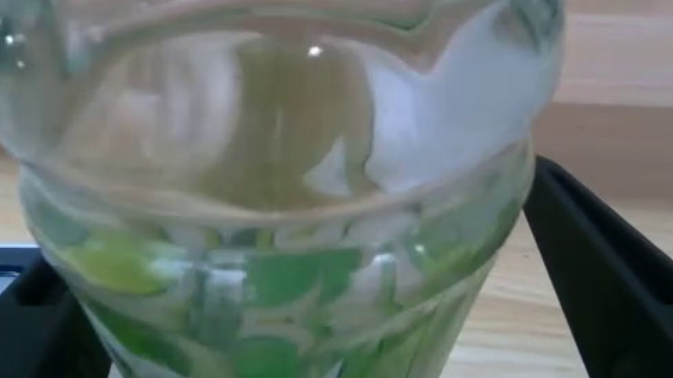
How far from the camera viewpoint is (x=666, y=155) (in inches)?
13.10

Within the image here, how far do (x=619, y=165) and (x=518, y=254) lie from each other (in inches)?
4.93

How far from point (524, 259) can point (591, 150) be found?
0.437ft

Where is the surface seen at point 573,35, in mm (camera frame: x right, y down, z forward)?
(182, -119, 361)

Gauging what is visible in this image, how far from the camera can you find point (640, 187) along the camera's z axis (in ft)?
1.000

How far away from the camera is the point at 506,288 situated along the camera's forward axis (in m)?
0.239

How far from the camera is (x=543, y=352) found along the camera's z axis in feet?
0.691

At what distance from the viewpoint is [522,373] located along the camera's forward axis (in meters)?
0.203

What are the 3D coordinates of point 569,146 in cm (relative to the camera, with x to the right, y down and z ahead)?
(17.0, -3.1, 34.3)

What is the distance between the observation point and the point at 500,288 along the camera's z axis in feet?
0.783

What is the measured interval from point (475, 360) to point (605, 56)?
11.13 inches

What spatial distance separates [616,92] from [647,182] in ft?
0.357

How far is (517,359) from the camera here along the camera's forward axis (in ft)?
0.682

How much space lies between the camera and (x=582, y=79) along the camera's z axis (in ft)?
1.251

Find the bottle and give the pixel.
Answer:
(281, 216)
